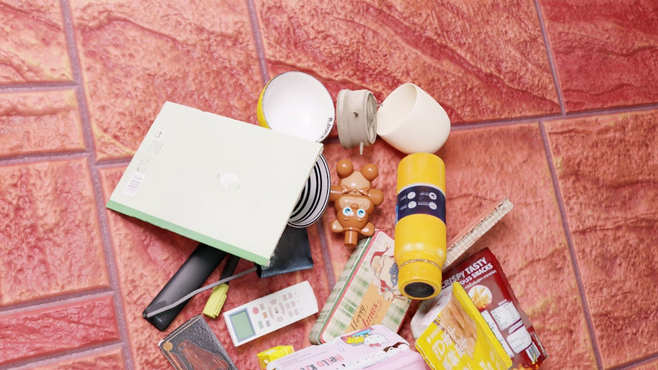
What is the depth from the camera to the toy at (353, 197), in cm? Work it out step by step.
Edges: (367, 163), (353, 247)
True size across the line of sight: about 13.1 cm
Size in pixels = sqrt((367 - 353)^2 + (247 - 163)^2) = 85 px
Focal length: about 590 px
Depth = focal length * true size / size in pixels = 590 * 13.1 / 85 = 90.9 cm
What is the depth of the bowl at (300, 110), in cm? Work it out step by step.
Edges: (257, 107), (334, 108)
True size across the line of sight: about 11.7 cm
Size in pixels = sqrt((334 - 257)^2 + (108 - 107)^2) = 77 px
Depth = focal length * true size / size in pixels = 590 * 11.7 / 77 = 89.6 cm
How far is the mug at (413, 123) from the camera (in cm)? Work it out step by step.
Edges: (383, 101), (442, 146)
True size across the line of sight: about 12.1 cm
Size in pixels = sqrt((442 - 383)^2 + (146 - 101)^2) = 74 px
Depth = focal length * true size / size in pixels = 590 * 12.1 / 74 = 96.5 cm
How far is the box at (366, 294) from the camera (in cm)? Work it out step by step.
Edges: (378, 229), (316, 344)
True size across the line of sight: about 20.0 cm
Size in pixels = sqrt((378 - 316)^2 + (344 - 229)^2) = 131 px
Depth = focal length * true size / size in pixels = 590 * 20.0 / 131 = 90.1 cm
